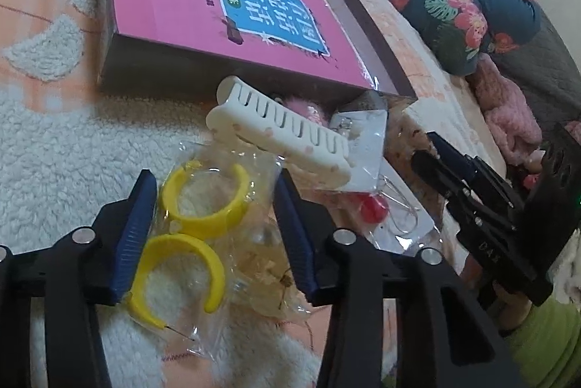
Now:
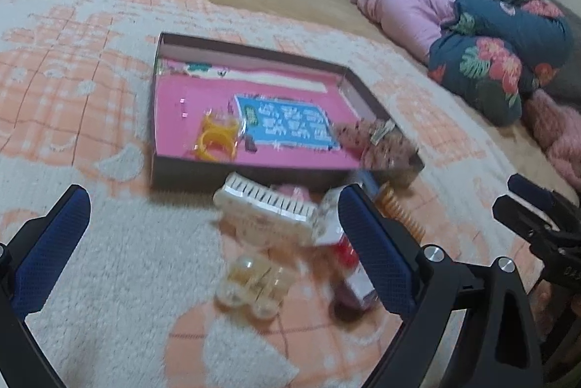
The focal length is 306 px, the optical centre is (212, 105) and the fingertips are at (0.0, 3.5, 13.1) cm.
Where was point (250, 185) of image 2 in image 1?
[263, 101]
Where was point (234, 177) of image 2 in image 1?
[238, 86]
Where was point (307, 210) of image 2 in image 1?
[344, 145]
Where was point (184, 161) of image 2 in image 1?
[155, 44]
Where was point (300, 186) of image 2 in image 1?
[312, 104]
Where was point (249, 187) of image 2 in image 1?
[262, 105]
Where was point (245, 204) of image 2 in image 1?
[262, 133]
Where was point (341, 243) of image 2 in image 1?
[371, 194]
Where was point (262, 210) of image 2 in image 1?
[286, 143]
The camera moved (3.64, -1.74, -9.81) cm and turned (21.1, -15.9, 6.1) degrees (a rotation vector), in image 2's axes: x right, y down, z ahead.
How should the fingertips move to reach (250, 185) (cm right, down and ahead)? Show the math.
Same point in image 1: (263, 101)
Lens distortion: small
With the camera's turn undone = (263, 101) rotated by (-21.1, 15.9, -6.1) degrees = (371, 213)
Shift in x = 371 - 250 = 121 px
Pixels from centre = 371 - 212 = 159 px
Depth = (focal length * move right - pixels from centre * move ahead) / shift = (306 * 3.64 - 159 * (-9.81)) / 121 = (1113.84 - (-1559.79)) / 121 = 2673.63 / 121 = 22.1 cm
Right of the camera ~ 2.9 cm
Down from the camera ~ 5.9 cm
Offset = (right, down, depth) - fingertips = (2.9, 5.9, 22.1) - (0.0, 3.5, 13.1) = (2.9, 2.4, 9.0) cm
Between the fingers? no
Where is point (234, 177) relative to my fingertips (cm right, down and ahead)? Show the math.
Same point in image 1: (238, 86)
Lens distortion: small
With the camera's turn undone = (238, 86) rotated by (-21.1, 15.9, -6.1) degrees = (336, 197)
Shift in x = 336 - 234 = 102 px
Pixels from centre = 336 - 212 = 124 px
Depth = (focal length * move right - pixels from centre * move ahead) / shift = (306 * 3.64 - 124 * (-9.81)) / 102 = (1113.84 - (-1216.44)) / 102 = 2330.28 / 102 = 22.8 cm
Right of the camera = (x - centre x) * depth / focal length = (234 - 212) * 22.8 / 306 = 1.6 cm
Down from the camera = (y - centre y) * depth / focal length = (177 - 105) * 22.8 / 306 = 5.4 cm
Offset = (right, down, depth) - fingertips = (1.6, 5.4, 22.8) - (0.0, 3.5, 13.1) = (1.6, 1.9, 9.7) cm
Between the fingers? no
